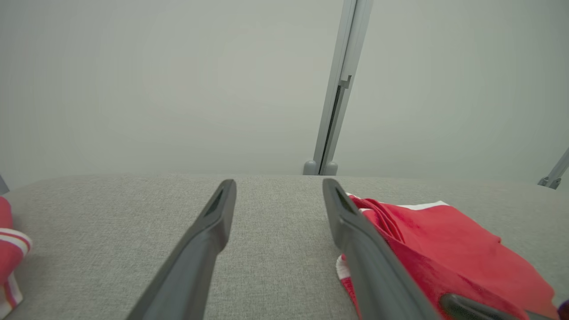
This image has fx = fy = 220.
The garment at pixel (444, 240) appears at a camera distance of 20.1 cm.
Pixel (92, 212) appears at a camera distance of 24.6 cm.
Pixel (325, 124) appears at a camera distance of 66.4 cm.
